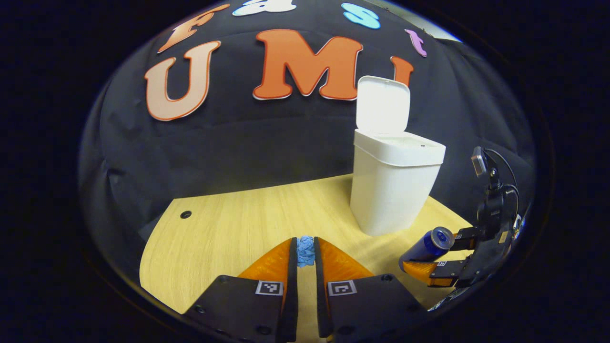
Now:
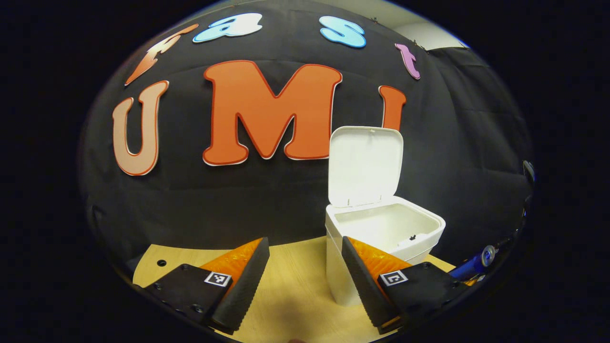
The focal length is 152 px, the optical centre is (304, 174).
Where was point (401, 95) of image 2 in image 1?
[409, 65]
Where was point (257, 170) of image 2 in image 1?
[295, 105]
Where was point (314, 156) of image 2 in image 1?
[341, 97]
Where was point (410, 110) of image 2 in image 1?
[417, 77]
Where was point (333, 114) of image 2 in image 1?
[356, 70]
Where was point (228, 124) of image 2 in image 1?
[278, 69]
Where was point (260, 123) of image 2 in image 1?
[303, 70]
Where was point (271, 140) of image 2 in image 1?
[310, 83]
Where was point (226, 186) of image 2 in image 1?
[270, 118]
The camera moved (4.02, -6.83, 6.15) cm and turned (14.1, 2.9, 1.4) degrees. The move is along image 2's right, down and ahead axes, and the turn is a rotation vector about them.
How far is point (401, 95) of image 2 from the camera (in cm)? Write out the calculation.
Same point in image 1: (409, 65)
Lens distortion: too large to triangulate
Estimated depth ~ 24.5 cm
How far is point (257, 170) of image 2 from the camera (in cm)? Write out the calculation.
Same point in image 1: (295, 105)
Lens distortion: too large to triangulate
Estimated depth ~ 21.4 cm
